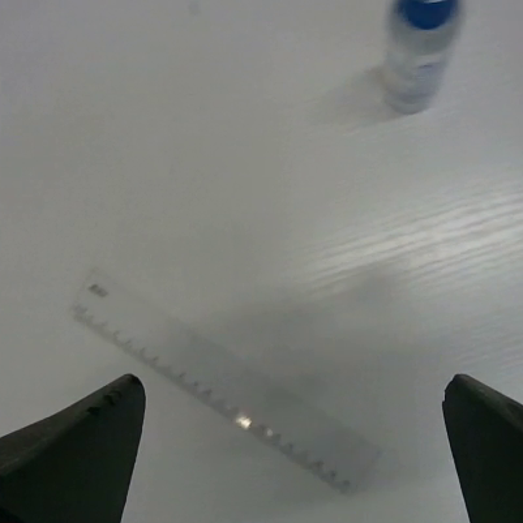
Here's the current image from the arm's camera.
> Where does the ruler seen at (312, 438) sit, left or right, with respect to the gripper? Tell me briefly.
My answer: right.
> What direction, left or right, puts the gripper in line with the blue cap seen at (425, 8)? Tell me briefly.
Right, as far as I can tell.
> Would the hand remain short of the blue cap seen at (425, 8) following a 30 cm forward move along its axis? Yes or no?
no
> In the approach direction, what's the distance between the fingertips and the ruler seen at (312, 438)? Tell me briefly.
Still 6.3 cm.
